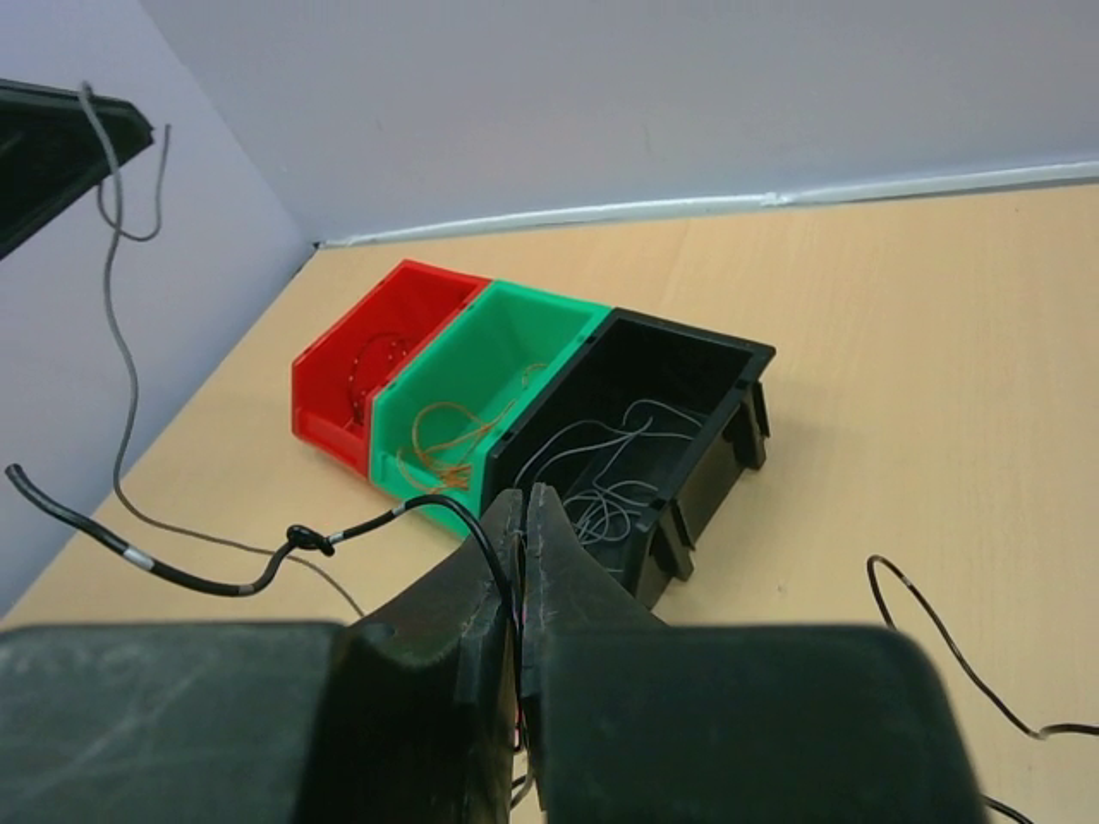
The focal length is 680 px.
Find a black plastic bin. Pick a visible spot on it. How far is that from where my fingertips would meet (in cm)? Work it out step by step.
Where the fingertips would meet: at (528, 504), depth ≈ 14.9 cm
Black plastic bin: at (658, 369), depth ≈ 46.9 cm
Ahead = object depth - fingertip depth = 46.9 - 14.9 = 32.0 cm
Right of the fingertips ≈ 7.8 cm
Down from the fingertips ≈ -5.2 cm
Straight-line distance = √(ahead² + right² + down²) = √(32.0² + 7.8² + (-5.2)²) = 33.3 cm
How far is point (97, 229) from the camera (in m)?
0.70
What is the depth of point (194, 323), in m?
0.80
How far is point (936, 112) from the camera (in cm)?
53.0
